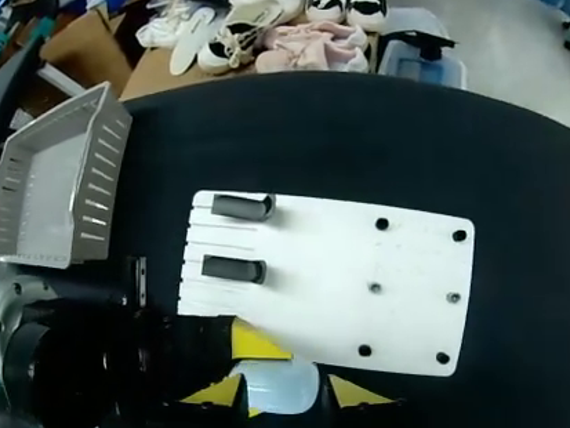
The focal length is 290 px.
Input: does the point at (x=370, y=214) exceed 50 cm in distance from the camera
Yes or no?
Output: no
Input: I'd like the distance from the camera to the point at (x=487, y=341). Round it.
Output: The point at (x=487, y=341) sits about 23 cm away.
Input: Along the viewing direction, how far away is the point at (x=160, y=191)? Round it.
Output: It's about 34 cm away.
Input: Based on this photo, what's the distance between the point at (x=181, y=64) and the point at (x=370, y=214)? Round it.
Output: approx 70 cm
